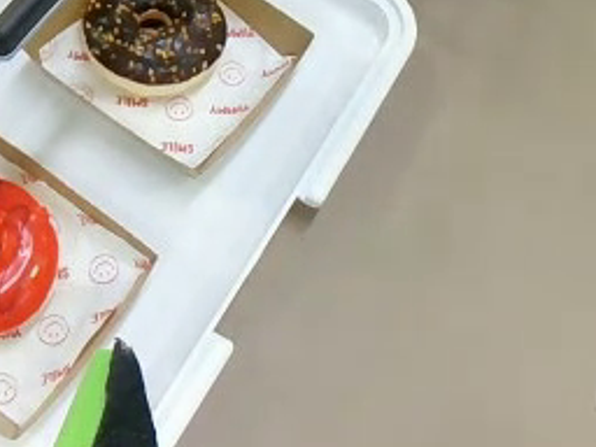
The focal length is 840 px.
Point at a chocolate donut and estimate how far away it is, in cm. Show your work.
Pixel: (152, 24)
Edge pixels: (89, 53), (220, 9)
Span in pixels = √((220 - 89)² + (53 - 9)²) = 138 px
Actual span ≈ 9.1 cm
Distance from the camera = focal length · actual span / span in pixels = 840 · 9.1 / 138 = 55.4 cm
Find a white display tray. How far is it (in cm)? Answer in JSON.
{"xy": [210, 222], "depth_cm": 50.2}
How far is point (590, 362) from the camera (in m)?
0.511
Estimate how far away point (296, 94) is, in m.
0.559
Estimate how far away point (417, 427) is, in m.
0.471
